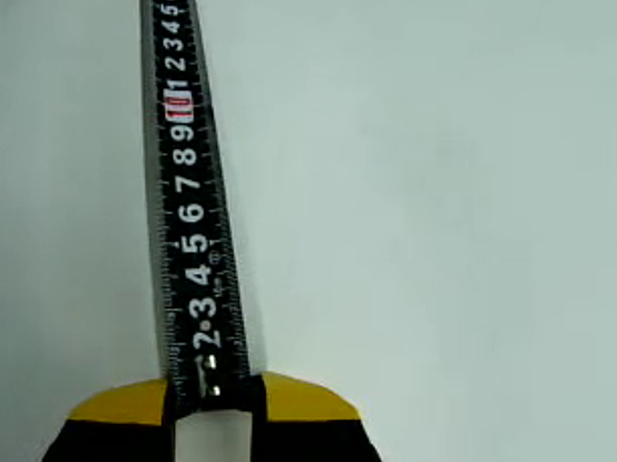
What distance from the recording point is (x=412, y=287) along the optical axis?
0.147 m

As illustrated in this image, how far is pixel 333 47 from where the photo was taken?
0.163 m

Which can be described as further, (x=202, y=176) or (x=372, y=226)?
(x=372, y=226)

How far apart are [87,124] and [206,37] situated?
5.9cm

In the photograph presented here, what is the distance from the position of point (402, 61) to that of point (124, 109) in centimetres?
11.5

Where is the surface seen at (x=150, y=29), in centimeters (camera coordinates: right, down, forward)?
(-5.8, -7.6, 14.0)

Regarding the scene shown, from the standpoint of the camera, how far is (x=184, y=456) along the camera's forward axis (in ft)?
0.393

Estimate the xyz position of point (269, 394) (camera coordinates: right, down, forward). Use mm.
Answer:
(-8, 41, 101)

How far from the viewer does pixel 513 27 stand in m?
0.186

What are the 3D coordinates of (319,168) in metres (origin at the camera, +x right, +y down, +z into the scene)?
(0.004, -0.022, 0.150)

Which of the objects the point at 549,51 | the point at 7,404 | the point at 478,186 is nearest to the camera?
the point at 7,404

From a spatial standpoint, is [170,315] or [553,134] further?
[553,134]

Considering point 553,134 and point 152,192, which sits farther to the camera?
point 553,134

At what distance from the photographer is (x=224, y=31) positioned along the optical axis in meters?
0.157

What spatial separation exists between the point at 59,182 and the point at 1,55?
0.073m

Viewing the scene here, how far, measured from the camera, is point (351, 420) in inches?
3.60

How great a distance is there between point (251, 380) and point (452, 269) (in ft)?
0.267

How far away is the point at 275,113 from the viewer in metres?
0.152

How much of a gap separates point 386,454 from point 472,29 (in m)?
0.183

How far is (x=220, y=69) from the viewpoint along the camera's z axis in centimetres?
15.2

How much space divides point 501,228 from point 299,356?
91 millimetres

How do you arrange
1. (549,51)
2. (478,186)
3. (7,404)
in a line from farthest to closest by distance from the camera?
(549,51)
(478,186)
(7,404)

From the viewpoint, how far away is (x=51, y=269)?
125mm
